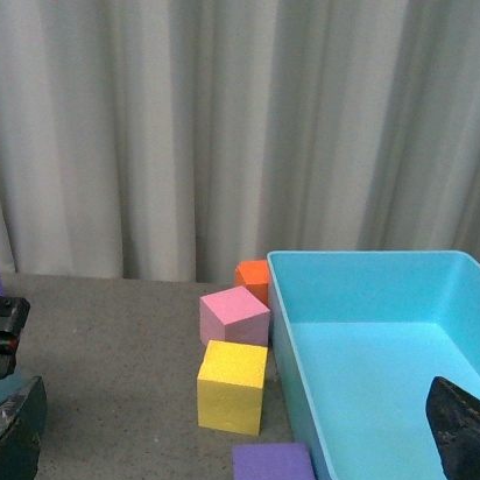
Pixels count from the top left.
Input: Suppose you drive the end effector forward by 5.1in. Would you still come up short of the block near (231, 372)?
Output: yes
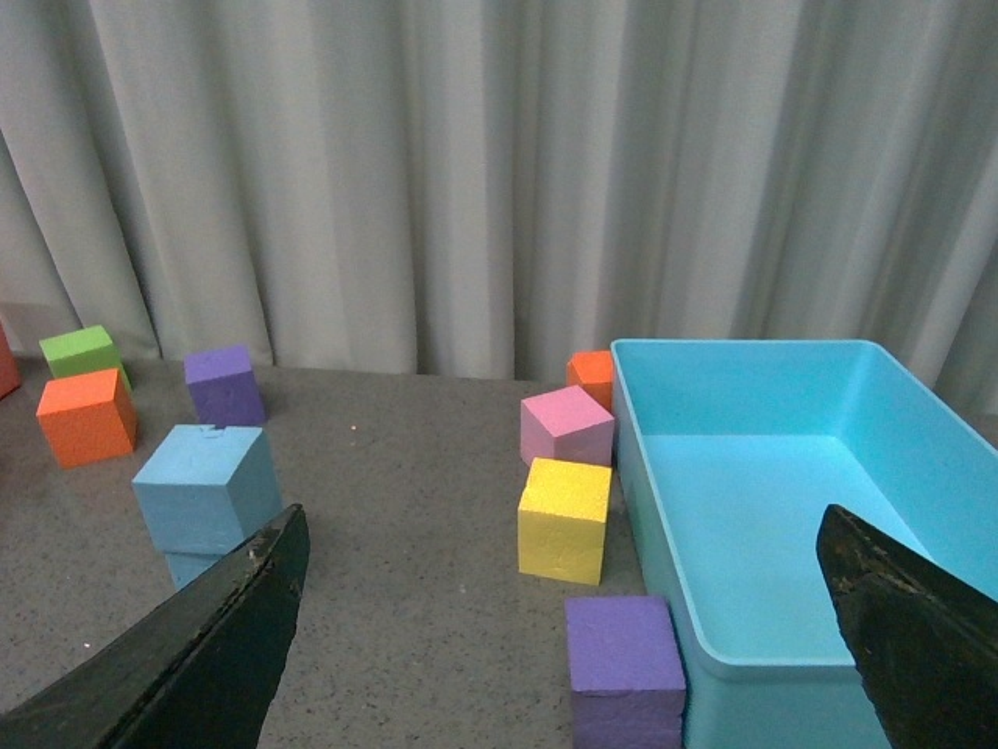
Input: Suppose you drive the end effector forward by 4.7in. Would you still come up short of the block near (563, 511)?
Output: yes
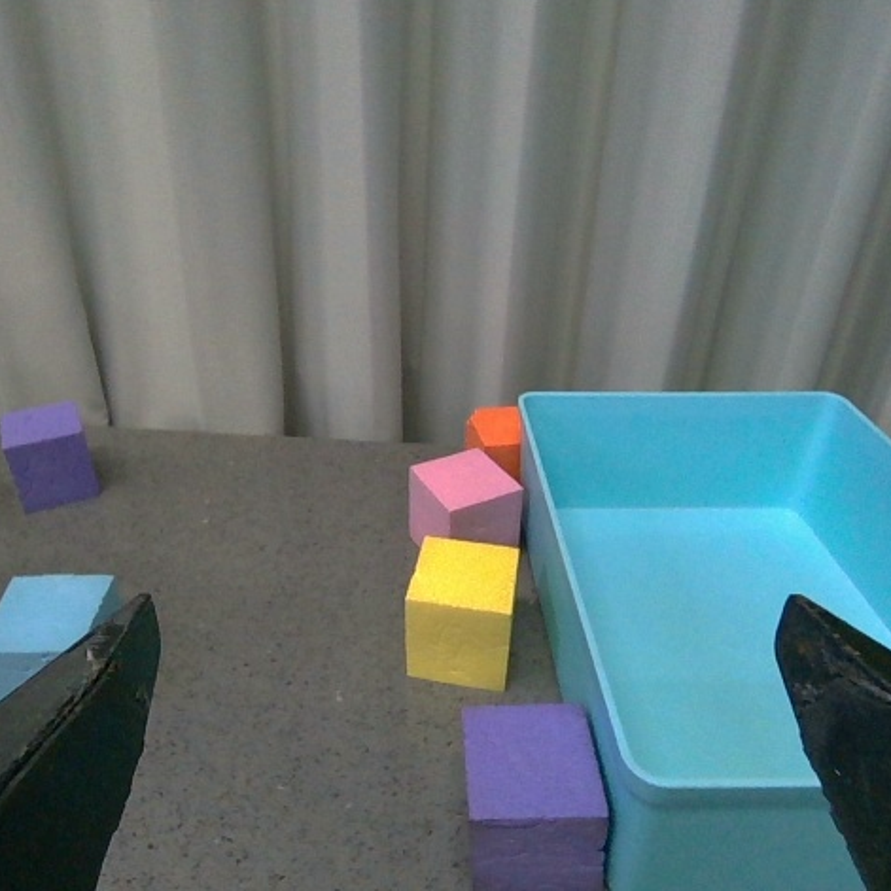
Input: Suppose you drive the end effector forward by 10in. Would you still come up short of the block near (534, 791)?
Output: no
